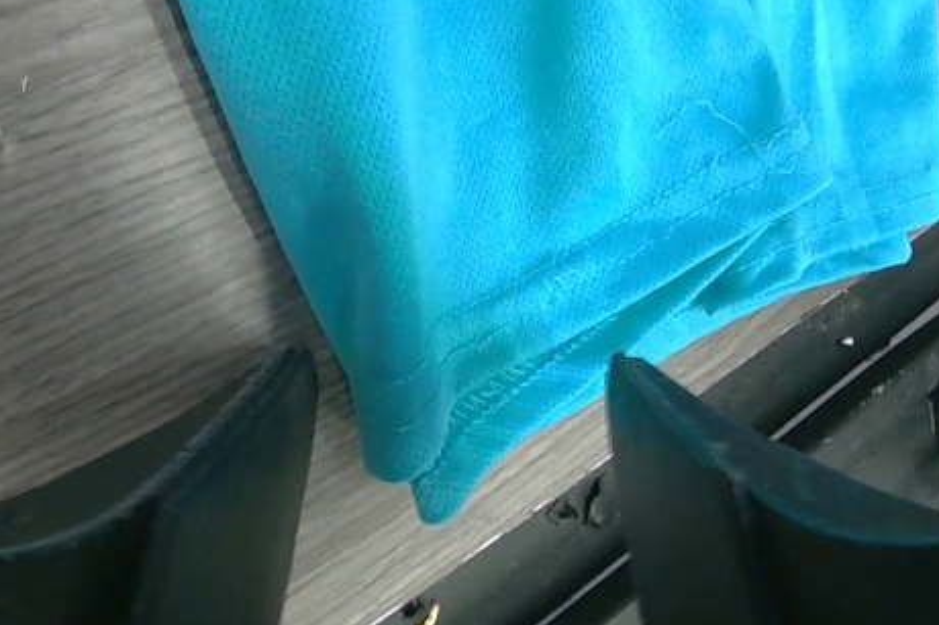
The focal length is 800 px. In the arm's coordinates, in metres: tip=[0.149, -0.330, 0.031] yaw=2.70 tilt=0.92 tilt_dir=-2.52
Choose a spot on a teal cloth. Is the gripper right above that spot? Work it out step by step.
Teal cloth: pixel (576, 68)
Going straight down, the gripper lands at: (444, 369)
Gap right in the picture ≈ 0.029 m
Gap up in the picture ≈ 0.058 m
Picture right, in the arm's axes = (cos(yaw), sin(yaw)) = (cos(2.70), sin(2.70)) = (-0.904, 0.427)
Picture up, in the arm's axes = (-sin(yaw), cos(yaw)) = (-0.427, -0.904)
Move = gap right × picture right + gap up × picture up = 0.029 × (-0.904, 0.427) + 0.058 × (-0.427, -0.904) = (-0.051, -0.040) m
Goal = tip + move = (0.149, -0.330) + (-0.051, -0.040) = (0.098, -0.370) m
Length of the move = √((-0.051)² + (-0.040)²) = 0.065 m
Lined up (within 0.02 m)? 0.065 ≥ 0.02, so no
